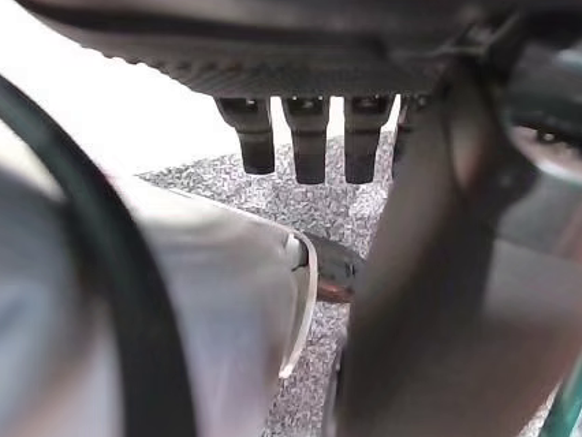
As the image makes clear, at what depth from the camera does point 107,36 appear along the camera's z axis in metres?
0.065

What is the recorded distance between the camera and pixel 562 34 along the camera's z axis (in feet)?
0.155

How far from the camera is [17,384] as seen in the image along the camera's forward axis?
45 mm

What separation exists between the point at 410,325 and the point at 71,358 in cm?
5.3

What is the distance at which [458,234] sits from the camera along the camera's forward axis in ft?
0.195

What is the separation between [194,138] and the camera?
21.26 inches

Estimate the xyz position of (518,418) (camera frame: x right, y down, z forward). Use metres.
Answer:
(0.045, 0.039, 0.079)

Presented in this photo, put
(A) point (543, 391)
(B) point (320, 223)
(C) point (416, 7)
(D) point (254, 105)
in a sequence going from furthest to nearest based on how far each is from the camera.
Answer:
(B) point (320, 223), (D) point (254, 105), (A) point (543, 391), (C) point (416, 7)

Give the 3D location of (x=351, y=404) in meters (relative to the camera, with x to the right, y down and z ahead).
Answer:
(0.015, 0.044, 0.100)

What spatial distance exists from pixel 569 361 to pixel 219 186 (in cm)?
49.1

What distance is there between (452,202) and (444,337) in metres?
0.026

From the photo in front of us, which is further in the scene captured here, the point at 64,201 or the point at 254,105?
the point at 254,105

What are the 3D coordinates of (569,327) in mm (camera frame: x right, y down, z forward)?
(44, 17, 62)

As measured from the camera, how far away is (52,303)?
0.050 metres

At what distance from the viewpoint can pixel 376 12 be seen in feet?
0.176

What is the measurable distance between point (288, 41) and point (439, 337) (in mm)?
55

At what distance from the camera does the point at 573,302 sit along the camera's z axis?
5.8 centimetres

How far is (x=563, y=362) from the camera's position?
0.221ft

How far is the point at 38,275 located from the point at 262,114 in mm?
91

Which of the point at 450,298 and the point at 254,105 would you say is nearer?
the point at 450,298

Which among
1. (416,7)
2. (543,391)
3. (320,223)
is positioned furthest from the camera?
(320,223)
